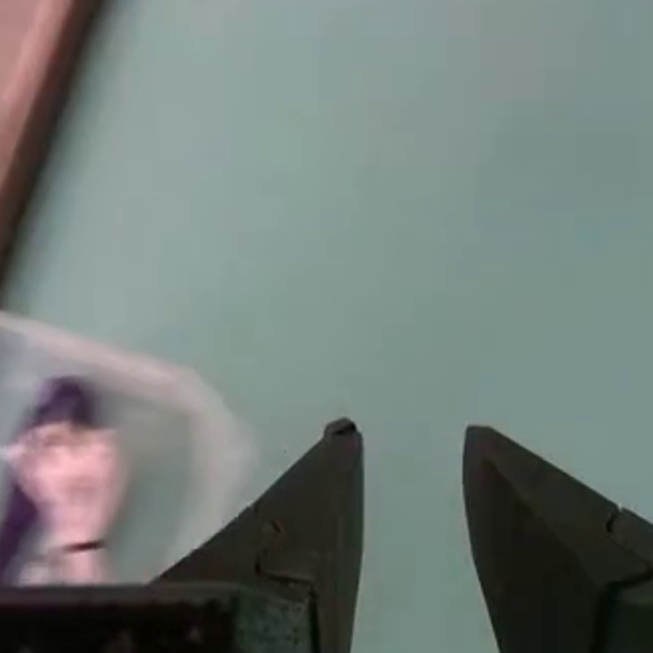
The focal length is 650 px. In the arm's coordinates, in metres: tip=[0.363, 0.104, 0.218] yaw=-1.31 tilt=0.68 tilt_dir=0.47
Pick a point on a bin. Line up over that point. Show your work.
Bin: at (53, 471)
Going straight down, the gripper lands at: (452, 515)
Error right in the picture ~ -0.211 m
Error up in the picture ~ 0.023 m
Picture right, in the arm's axes = (cos(yaw), sin(yaw)) = (cos(-1.31), sin(-1.31)) = (0.258, -0.966)
Picture up, in the arm's axes = (-sin(yaw), cos(yaw)) = (0.966, 0.258)
Move = error right * picture right + error up * picture up = -0.211 * (0.258, -0.966) + 0.023 * (0.966, 0.258) = (-0.032, 0.210) m
Target = tip + move = (0.363, 0.104) + (-0.032, 0.210) = (0.331, 0.314) m
Length of the move = sqrt((-0.032)**2 + 0.210**2) = 0.212 m
Lined up to begin with (within 0.02 m)? 0.212 >= 0.02, so no
